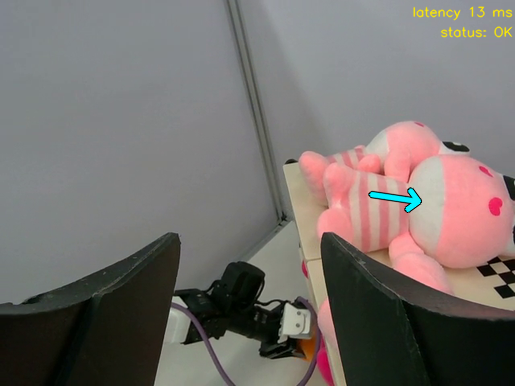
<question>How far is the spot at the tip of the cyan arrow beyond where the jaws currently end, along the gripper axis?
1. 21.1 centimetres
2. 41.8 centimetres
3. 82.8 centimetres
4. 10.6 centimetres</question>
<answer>4</answer>
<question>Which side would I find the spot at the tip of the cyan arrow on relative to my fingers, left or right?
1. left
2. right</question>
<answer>2</answer>
